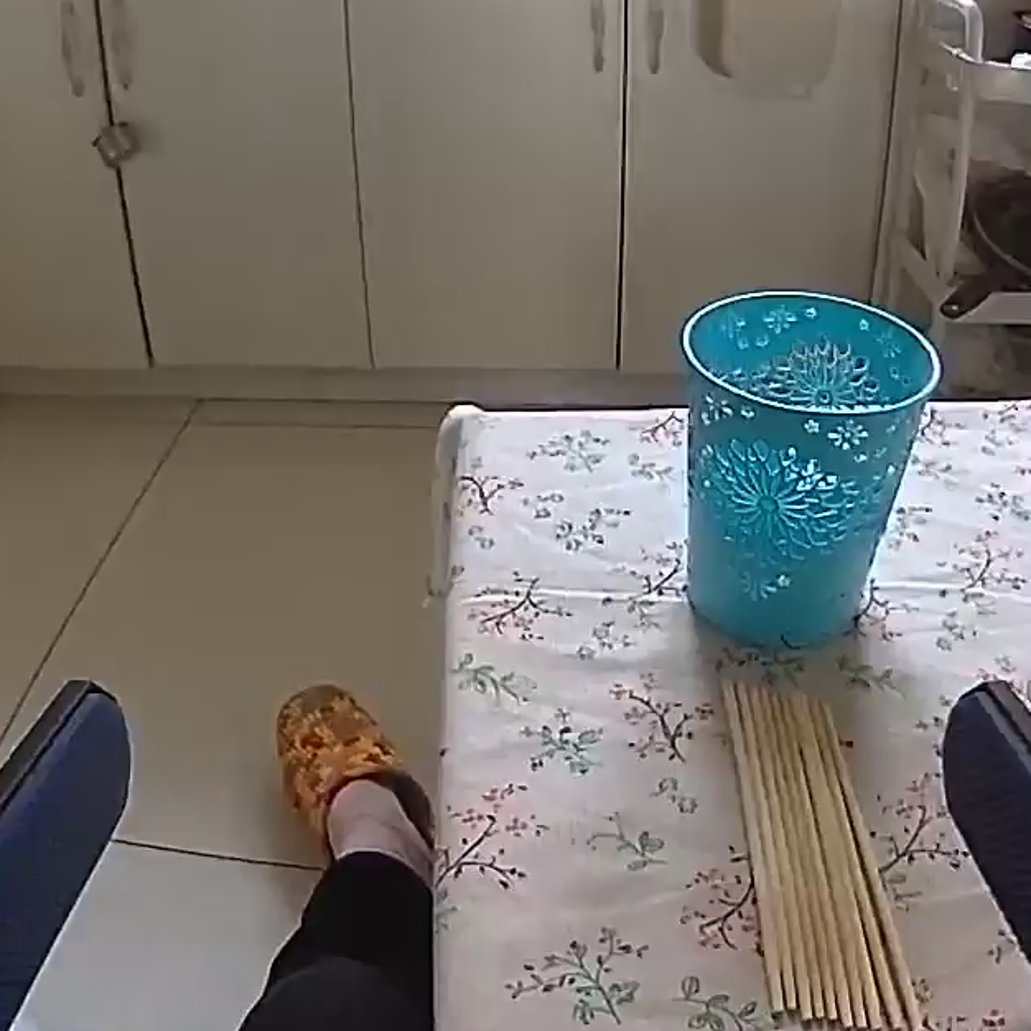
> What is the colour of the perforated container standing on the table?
Turquoise blue
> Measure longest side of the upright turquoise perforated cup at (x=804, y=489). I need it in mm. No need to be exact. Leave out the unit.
198
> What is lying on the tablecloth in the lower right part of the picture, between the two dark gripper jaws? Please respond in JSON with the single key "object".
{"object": "a bundle of thin wooden sticks resembling chopsticks"}
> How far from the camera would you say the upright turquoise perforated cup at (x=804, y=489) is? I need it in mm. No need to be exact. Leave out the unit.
471
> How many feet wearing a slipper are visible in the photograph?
One foot
